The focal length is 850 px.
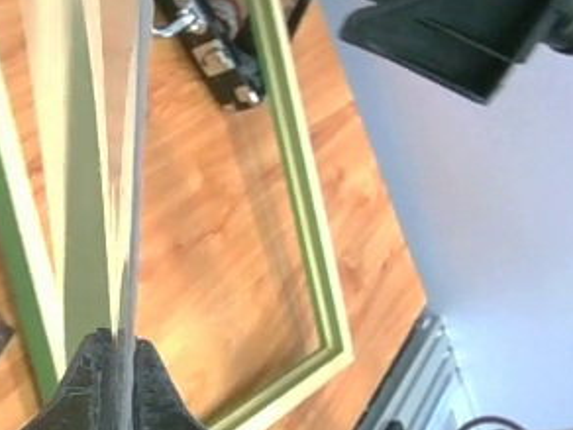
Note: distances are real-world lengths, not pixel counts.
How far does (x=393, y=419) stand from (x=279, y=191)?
0.930 feet

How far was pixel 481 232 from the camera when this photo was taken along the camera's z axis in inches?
40.13

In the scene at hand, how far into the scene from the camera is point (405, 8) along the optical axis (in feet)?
1.366

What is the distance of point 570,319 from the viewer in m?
1.024

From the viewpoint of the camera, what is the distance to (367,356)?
897mm

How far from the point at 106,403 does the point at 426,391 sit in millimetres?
934

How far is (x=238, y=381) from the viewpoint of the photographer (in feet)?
2.232

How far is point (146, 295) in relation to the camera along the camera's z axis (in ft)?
1.973

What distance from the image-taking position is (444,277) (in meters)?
1.059

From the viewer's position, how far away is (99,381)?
111 mm

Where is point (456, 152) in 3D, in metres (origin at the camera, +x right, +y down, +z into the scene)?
(0.180, -0.068, 0.990)

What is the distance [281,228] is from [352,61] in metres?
0.277

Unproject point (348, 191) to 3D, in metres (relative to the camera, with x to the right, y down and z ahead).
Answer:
(0.061, -0.024, 0.935)

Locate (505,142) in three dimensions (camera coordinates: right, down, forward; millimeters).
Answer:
(226, -76, 967)

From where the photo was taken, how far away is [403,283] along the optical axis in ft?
3.314

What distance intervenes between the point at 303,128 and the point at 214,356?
21.2 cm
